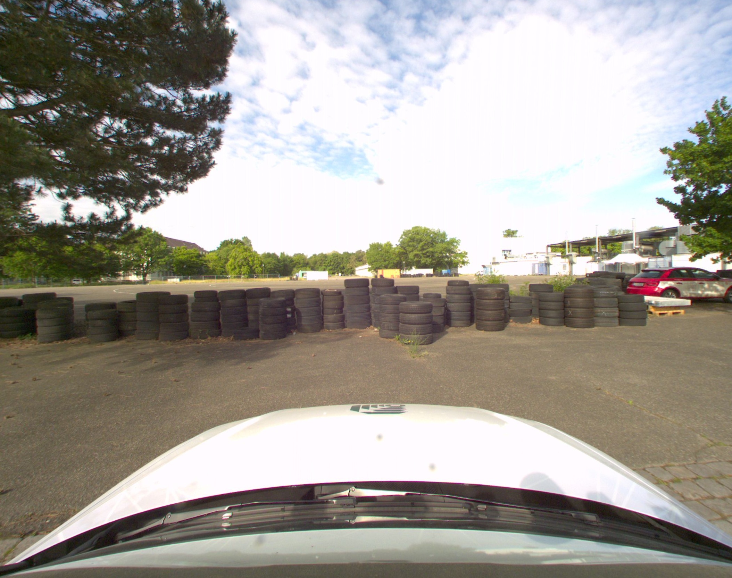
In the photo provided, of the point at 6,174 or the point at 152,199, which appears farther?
the point at 152,199

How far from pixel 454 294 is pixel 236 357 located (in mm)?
5414

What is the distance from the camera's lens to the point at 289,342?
7421 millimetres

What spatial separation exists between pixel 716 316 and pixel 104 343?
16699mm

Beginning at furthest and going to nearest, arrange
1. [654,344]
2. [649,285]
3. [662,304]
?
[649,285] > [662,304] > [654,344]

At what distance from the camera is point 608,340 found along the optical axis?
6917 mm

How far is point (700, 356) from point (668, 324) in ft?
13.4

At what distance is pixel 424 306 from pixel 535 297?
4810 millimetres

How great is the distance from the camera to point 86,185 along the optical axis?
586cm

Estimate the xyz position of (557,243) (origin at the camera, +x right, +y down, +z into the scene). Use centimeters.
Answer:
(4245, -990, 7314)

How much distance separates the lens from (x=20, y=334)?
9189 millimetres

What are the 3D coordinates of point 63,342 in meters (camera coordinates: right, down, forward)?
(-7.42, 1.30, 8.50)

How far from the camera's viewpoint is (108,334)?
8325mm

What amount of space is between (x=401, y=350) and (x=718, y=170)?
9.92 meters

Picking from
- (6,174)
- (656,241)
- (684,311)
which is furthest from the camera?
(656,241)

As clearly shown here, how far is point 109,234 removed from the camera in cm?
1227

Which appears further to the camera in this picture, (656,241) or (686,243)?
(656,241)

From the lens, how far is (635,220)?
5249cm

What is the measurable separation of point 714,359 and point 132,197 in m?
12.3

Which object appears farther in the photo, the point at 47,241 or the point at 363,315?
the point at 47,241

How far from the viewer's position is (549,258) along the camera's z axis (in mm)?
74759

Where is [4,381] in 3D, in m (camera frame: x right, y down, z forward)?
(-5.46, 1.38, 5.28)

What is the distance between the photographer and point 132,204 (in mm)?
10066
